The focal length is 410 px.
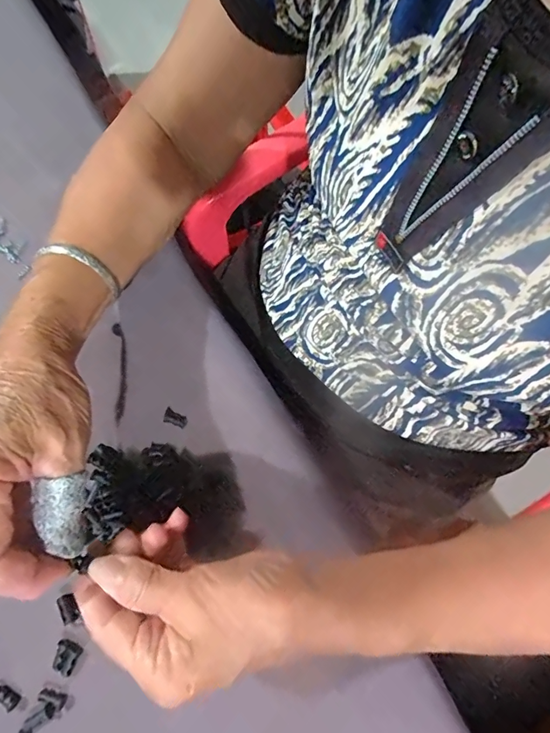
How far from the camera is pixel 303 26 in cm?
24.1

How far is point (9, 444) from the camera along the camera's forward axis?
0.628 feet

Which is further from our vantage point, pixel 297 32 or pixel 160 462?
pixel 160 462

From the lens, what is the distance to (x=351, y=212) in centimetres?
27.1

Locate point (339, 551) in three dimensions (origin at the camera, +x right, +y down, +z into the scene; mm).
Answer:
(44, 126, 282)

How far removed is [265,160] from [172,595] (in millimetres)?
379

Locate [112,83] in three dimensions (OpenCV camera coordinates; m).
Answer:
(-0.407, -0.710, 1.041)

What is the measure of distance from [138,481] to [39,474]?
0.099 meters

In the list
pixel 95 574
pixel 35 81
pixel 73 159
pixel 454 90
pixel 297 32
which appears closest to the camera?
pixel 454 90

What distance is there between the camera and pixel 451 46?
181 millimetres

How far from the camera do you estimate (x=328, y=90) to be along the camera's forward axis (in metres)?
0.255

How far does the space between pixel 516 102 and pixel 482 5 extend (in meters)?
0.040

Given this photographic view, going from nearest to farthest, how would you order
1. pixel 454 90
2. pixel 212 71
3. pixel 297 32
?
pixel 454 90, pixel 297 32, pixel 212 71

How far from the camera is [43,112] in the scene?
3.020ft

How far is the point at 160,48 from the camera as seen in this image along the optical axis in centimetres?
170.5

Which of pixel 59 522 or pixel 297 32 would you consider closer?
pixel 59 522

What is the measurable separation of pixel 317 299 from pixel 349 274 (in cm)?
4.0

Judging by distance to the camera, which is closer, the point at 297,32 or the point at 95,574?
the point at 95,574

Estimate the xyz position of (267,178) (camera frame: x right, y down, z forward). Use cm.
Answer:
(-0.7, -19.0, 41.9)

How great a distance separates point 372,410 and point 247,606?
175 millimetres

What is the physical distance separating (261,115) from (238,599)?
0.325 metres

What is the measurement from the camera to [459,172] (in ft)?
0.653

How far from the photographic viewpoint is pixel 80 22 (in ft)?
2.882
